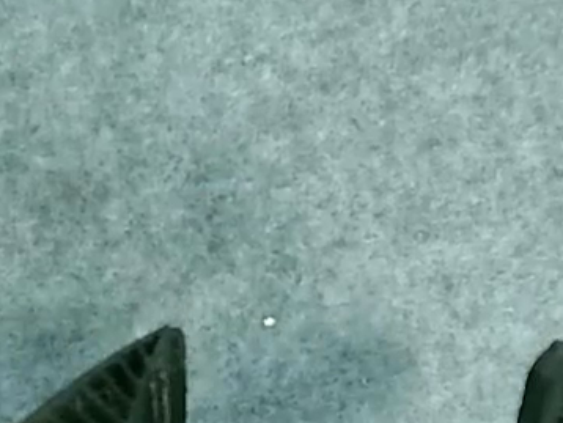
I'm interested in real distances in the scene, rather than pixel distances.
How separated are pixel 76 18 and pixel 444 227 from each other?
91 millimetres

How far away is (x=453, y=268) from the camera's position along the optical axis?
0.494 ft

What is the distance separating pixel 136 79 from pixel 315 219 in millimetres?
49

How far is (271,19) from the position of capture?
0.154 metres

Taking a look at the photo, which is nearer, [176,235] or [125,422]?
[125,422]

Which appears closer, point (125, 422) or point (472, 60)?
point (125, 422)

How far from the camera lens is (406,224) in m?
0.151

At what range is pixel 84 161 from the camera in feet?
0.484

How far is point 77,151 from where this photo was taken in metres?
0.148

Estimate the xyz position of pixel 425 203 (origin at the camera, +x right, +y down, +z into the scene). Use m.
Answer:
(0.030, -0.002, 0.152)

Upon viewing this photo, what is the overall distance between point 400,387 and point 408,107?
0.193ft

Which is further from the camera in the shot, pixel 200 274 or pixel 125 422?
pixel 200 274

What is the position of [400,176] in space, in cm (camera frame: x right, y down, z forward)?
(2.5, -0.7, 15.2)

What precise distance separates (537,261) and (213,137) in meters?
0.073

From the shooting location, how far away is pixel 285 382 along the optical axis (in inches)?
5.72

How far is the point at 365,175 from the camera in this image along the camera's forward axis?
0.496 feet

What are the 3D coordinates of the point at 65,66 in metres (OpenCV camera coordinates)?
(-0.046, -0.031, 0.150)

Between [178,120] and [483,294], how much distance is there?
74mm

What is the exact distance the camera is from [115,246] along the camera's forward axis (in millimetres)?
147

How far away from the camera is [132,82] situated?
15.0 cm

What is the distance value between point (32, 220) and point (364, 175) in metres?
0.071
